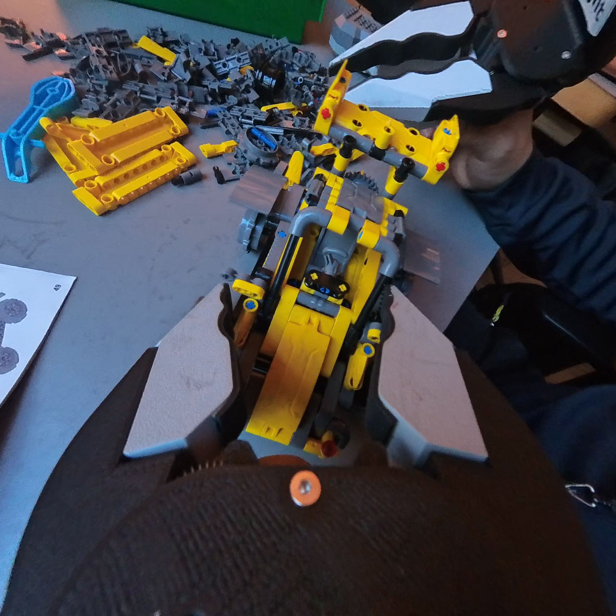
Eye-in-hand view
Query: which one is more distant the point at (577, 429) or the point at (302, 203)
Result: point at (577, 429)
Query: How much more distant than the point at (118, 255) is the point at (251, 144)? (Unit: mm)
Result: 41
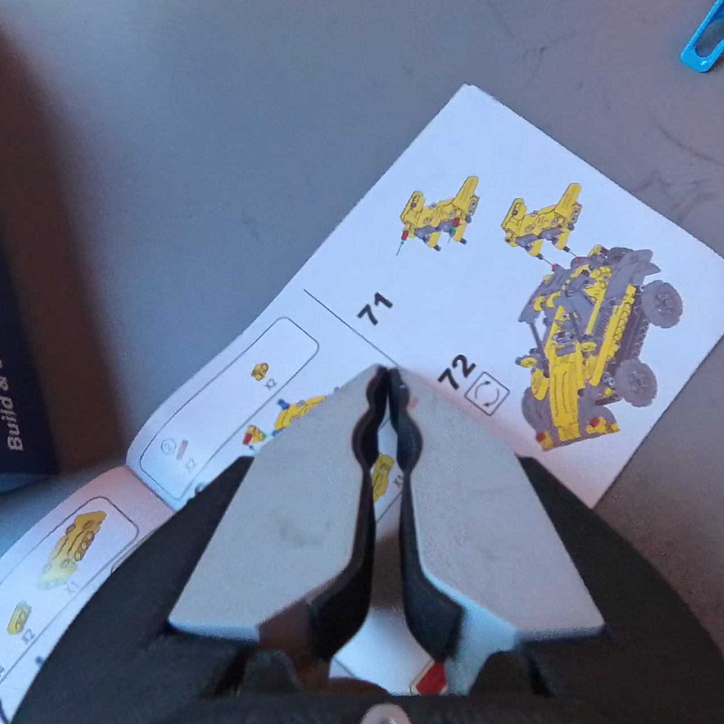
Query: which one is more distant the point at (380, 599) or the point at (301, 364)
Result: point at (301, 364)
